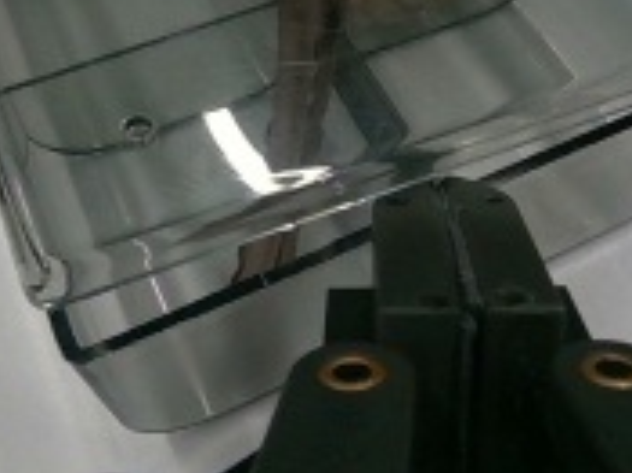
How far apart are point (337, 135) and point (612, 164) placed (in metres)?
0.06

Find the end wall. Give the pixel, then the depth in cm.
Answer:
(316,297), 9.2 cm

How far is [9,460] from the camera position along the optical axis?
135mm

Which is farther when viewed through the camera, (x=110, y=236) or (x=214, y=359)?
(x=110, y=236)

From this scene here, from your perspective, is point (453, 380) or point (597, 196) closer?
point (453, 380)

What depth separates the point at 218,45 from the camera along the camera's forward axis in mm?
151

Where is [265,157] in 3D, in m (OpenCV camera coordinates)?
(-0.010, -0.016, 0.161)

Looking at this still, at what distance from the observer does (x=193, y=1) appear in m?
0.18

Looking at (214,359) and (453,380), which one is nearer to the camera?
(453,380)

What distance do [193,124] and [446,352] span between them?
0.338 feet

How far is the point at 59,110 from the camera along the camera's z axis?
148mm

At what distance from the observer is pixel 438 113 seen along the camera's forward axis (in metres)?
0.17

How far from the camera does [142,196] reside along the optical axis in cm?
15.8

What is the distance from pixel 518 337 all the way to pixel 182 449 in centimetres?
7.8

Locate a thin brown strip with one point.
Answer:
(305, 63)

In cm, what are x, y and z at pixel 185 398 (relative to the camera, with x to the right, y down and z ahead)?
(-1.9, 2.4, 12.2)

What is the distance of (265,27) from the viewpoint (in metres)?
0.15

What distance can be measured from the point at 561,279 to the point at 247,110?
73 millimetres

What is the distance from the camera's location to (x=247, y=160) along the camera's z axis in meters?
0.16
